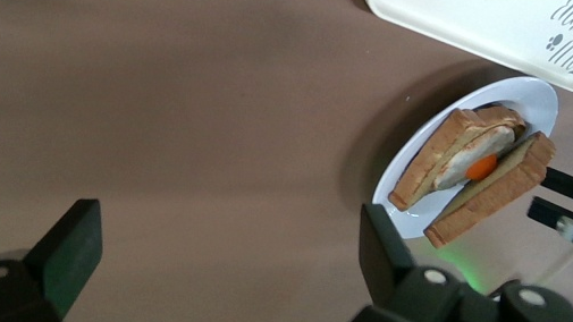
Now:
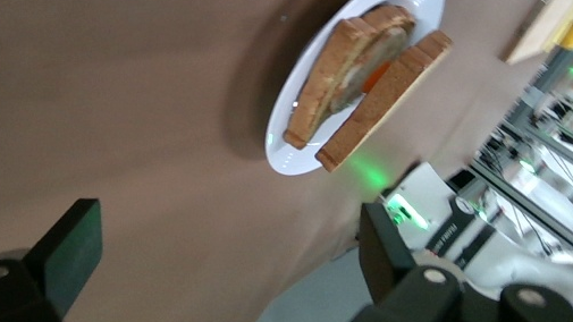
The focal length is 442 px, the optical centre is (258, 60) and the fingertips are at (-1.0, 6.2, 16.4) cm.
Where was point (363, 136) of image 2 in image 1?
[473, 225]
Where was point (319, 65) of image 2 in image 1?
[431, 142]
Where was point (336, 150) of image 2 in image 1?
[445, 230]
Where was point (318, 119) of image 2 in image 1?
[422, 189]
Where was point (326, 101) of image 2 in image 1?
[432, 175]
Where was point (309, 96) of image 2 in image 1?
[417, 167]
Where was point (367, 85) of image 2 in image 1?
[470, 171]
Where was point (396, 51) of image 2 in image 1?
[503, 147]
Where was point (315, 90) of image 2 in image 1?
[424, 162]
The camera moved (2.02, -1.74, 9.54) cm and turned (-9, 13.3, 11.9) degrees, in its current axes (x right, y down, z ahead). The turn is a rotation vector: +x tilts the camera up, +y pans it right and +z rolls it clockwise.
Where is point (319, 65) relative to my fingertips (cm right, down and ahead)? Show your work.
Same point in image 1: (431, 142)
Lens distortion: small
Corrected for the turn = (431, 142) rotated by (9, -13.3, -11.9) degrees = (325, 45)
Disparity in y = 45 - 65 = -20 px
Pixels from centre = 45 - 60 = -15 px
Depth = (focal length × move down - pixels from centre × move ahead) / disparity = (442 × (-1.74) - (-15) × 9.54) / (-20) = (-769.08 - (-143.1)) / (-20) = -625.98 / (-20) = 31.3 cm
Right of the camera = (x - centre x) × depth / focal length = (319 - 258) × 31.3 / 442 = 4.3 cm
Down from the camera = (y - centre y) × depth / focal length = (65 - 60) × 31.3 / 442 = 0.4 cm
Offset = (right, down, depth) - fingertips = (4.3, 0.4, 31.3) - (-1.0, 6.2, 16.4) = (5.3, -5.8, 14.9) cm
Between the fingers? no
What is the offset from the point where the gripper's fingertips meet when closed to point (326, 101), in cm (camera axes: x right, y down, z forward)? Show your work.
Same point in image 1: (432, 175)
Lens distortion: small
Corrected for the turn = (432, 175) rotated by (9, -13.3, -11.9) degrees = (331, 74)
Disparity in y = 74 - 101 = -27 px
Pixels from centre = 74 - 60 = 14 px
Depth = (focal length × move down - pixels from centre × move ahead) / disparity = (442 × (-1.74) - 14 × 9.54) / (-27) = (-769.08 - 133.56) / (-27) = -902.64 / (-27) = 33.4 cm
Right of the camera = (x - centre x) × depth / focal length = (326 - 258) × 33.4 / 442 = 5.1 cm
Down from the camera = (y - centre y) × depth / focal length = (101 - 60) × 33.4 / 442 = 3.1 cm
Offset = (right, down, depth) - fingertips = (5.1, 3.1, 33.4) - (-1.0, 6.2, 16.4) = (6.1, -3.1, 17.0) cm
Between the fingers? no
